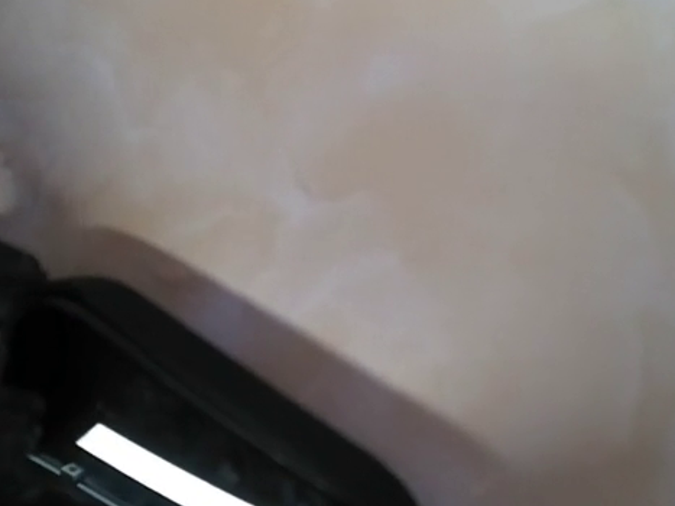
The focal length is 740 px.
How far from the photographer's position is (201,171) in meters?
0.111

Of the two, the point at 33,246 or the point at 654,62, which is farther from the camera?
the point at 33,246

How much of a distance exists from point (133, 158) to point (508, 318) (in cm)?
6.3

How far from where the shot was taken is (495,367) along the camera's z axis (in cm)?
9.7

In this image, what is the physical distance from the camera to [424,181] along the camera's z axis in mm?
99

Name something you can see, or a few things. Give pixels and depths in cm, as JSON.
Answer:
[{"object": "phone", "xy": [174, 486], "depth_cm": 10.3}]

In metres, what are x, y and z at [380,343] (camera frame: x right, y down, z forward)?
(0.006, 0.013, 0.102)

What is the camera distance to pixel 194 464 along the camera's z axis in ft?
0.332

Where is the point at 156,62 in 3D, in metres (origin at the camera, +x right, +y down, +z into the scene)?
(-0.029, -0.030, 0.113)

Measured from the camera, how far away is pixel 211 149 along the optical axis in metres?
0.110

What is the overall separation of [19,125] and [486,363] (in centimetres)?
9.0

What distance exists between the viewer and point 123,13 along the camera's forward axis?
115 millimetres

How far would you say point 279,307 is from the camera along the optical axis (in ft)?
0.353

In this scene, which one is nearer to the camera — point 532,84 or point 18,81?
point 532,84

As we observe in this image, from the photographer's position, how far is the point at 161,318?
110mm

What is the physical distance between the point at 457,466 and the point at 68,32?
0.094 metres

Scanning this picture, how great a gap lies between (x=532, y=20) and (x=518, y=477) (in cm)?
6.1
